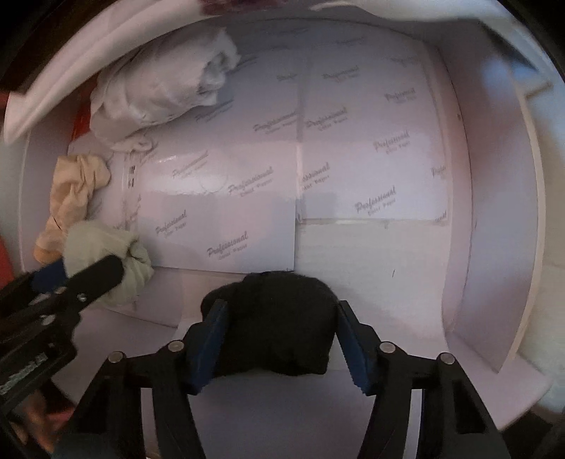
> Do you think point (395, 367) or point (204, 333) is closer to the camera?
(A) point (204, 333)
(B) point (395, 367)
(B) point (395, 367)
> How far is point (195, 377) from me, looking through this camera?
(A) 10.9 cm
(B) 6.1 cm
(B) 6.1 cm
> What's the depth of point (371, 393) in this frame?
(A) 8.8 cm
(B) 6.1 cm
(B) 6.1 cm
